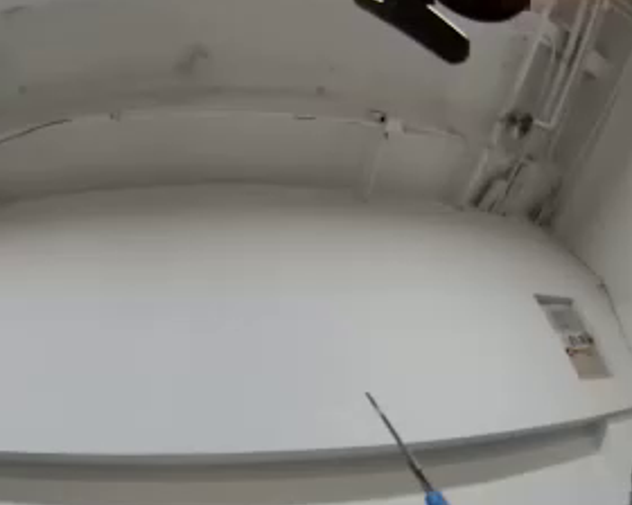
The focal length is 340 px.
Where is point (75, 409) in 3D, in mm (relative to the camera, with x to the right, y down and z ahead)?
(-723, 458, 785)

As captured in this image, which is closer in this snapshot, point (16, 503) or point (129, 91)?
point (16, 503)

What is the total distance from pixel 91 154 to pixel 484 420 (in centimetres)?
221.7

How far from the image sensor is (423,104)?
2240 millimetres

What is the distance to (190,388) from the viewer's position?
38.47 inches

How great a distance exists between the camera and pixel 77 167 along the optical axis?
163.3 cm

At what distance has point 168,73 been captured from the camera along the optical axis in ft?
5.652

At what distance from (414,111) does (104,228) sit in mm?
1912

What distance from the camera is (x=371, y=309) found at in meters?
1.521

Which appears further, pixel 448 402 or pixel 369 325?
pixel 369 325

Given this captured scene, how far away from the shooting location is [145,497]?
775mm

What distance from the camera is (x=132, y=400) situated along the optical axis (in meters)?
0.877

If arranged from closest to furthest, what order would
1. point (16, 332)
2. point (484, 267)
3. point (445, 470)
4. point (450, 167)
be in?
point (16, 332) → point (445, 470) → point (484, 267) → point (450, 167)

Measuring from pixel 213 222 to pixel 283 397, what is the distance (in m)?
1.003

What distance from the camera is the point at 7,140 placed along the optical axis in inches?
51.78

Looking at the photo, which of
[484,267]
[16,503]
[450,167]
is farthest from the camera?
[450,167]

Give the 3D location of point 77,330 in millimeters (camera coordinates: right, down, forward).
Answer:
(-851, 242, 1014)

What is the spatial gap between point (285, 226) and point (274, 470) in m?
1.194

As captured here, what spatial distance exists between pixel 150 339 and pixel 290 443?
2.004ft

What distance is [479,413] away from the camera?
1.283 metres

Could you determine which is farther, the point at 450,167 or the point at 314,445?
the point at 450,167

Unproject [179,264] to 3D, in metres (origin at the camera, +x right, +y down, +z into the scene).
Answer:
(-0.575, 0.033, 1.420)

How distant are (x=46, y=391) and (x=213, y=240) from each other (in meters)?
1.020
